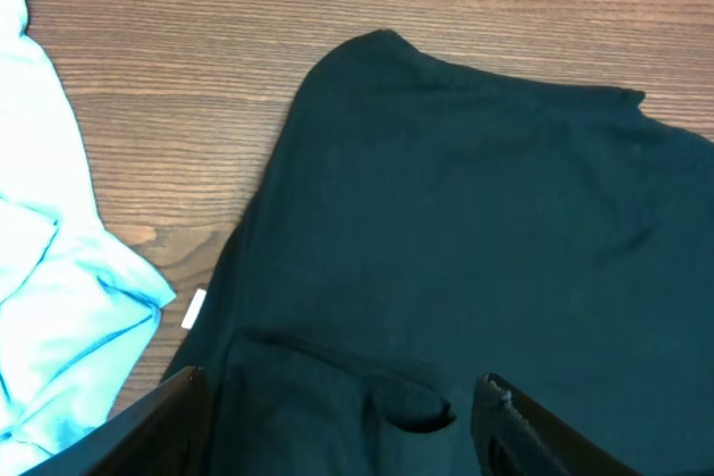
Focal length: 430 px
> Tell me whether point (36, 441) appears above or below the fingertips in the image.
Below.
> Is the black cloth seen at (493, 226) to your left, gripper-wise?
No.
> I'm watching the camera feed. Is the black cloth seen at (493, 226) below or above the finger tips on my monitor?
Above.
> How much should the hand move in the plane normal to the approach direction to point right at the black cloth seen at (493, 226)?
Right 105 millimetres, then down 52 millimetres.
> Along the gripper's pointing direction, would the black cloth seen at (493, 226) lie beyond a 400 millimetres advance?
No.
